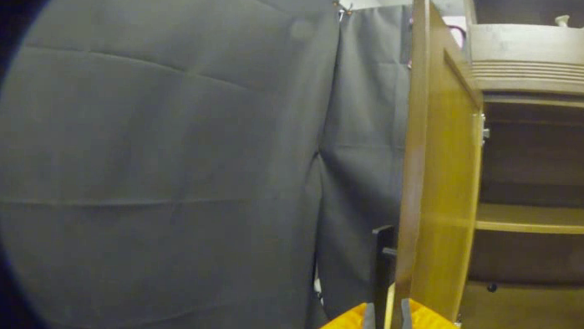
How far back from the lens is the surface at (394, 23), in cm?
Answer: It's about 107.7 cm away.
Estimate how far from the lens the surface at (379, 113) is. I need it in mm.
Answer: I'd estimate 1022 mm.
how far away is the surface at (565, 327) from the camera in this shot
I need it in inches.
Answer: The surface at (565, 327) sits about 8.8 in away.
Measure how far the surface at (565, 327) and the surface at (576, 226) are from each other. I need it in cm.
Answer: They're about 31.3 cm apart.
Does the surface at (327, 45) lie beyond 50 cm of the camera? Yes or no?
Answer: yes
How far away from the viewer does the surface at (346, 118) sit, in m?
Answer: 1.092 m, roughly.
